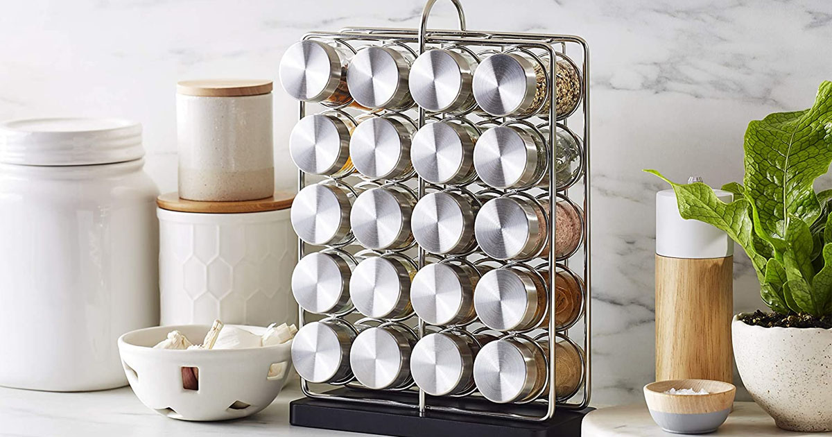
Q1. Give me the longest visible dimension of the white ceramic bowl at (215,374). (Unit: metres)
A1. 0.12 m

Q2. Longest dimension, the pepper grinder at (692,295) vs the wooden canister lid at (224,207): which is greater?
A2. The pepper grinder

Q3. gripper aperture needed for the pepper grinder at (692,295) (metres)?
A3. 0.06 m

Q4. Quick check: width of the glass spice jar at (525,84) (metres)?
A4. 0.05 m

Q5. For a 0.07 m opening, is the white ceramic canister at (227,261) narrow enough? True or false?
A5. False

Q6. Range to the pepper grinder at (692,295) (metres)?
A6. 1.27 m

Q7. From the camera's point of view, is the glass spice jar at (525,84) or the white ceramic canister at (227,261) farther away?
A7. The white ceramic canister

